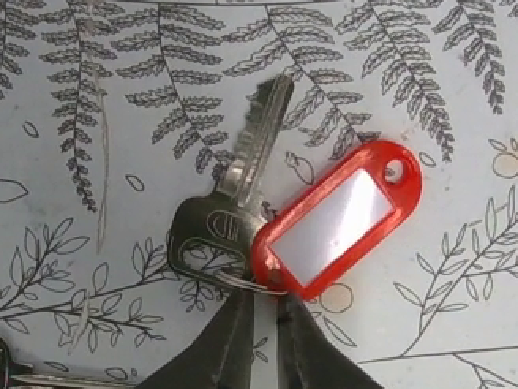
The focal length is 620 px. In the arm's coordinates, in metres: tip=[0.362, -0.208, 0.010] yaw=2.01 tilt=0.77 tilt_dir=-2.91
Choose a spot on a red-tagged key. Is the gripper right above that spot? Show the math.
Red-tagged key: pixel (340, 219)
Where the gripper would land: (255, 306)
Gap right in the image: about 0.020 m
Gap up in the image: about 0.022 m
Image right, in the arm's axes = (cos(yaw), sin(yaw)) = (cos(2.01), sin(2.01)) = (-0.425, 0.905)
Image up, in the arm's axes = (-sin(yaw), cos(yaw)) = (-0.905, -0.425)
Move = gap right * image right + gap up * image up = 0.020 * (-0.425, 0.905) + 0.022 * (-0.905, -0.425) = (-0.028, 0.009) m
Target = tip + move = (0.362, -0.208) + (-0.028, 0.009) = (0.334, -0.199) m
Length of the move = sqrt((-0.028)^2 + 0.009^2) = 0.029 m
Lined up (within 0.02 m)? 0.029 >= 0.02, so no
